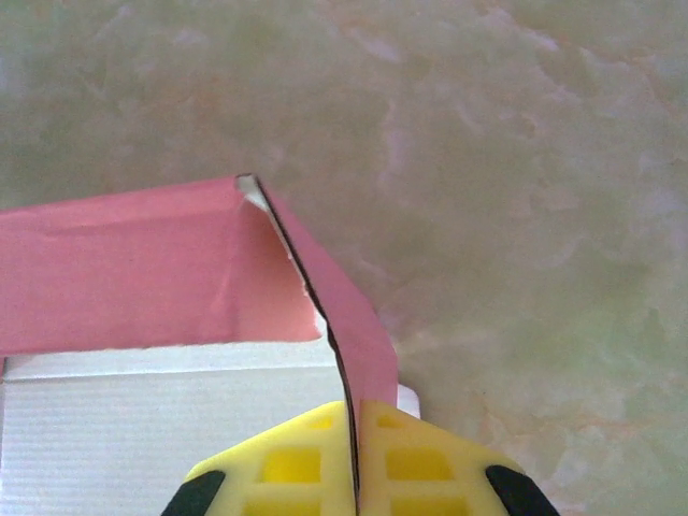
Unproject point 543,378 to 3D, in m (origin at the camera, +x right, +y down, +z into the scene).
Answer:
(0.082, 0.050, 0.174)

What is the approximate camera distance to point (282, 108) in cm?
20.3

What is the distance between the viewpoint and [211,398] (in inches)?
7.81

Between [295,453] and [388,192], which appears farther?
[388,192]

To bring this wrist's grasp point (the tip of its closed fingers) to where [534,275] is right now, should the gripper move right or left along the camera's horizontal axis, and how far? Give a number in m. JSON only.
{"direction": "right", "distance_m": 0.078}

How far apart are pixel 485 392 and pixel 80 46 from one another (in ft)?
0.895

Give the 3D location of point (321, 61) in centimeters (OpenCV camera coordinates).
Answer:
(-1.2, -9.5, 20.1)

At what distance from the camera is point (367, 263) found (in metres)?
0.190

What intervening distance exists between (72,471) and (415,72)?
258 millimetres

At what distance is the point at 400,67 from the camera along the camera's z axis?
0.636ft

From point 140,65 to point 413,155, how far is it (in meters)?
0.153

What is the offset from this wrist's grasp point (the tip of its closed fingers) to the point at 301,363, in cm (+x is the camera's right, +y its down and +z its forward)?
(-2.3, 1.2, 9.9)

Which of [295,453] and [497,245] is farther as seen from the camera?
[497,245]

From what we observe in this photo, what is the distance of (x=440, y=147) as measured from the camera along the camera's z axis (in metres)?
0.188

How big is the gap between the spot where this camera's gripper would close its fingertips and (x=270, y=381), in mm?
110

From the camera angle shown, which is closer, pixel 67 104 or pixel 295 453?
pixel 295 453

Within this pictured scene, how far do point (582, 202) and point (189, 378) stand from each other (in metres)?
0.195

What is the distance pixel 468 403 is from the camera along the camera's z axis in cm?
17.9

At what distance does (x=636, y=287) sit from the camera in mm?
170

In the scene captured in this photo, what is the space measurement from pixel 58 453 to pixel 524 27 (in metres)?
0.304

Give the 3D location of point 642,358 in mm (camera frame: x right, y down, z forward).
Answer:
(120, 40, 168)

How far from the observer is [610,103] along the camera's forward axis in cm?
17.6

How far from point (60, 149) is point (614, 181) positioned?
27.3cm

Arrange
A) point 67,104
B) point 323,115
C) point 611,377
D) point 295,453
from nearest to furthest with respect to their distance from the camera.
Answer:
point 295,453, point 611,377, point 323,115, point 67,104

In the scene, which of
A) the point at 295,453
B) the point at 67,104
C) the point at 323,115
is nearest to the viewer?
the point at 295,453

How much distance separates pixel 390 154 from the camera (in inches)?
7.56

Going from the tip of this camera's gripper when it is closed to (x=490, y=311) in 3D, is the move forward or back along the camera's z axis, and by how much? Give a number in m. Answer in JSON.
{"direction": "forward", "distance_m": 0.087}
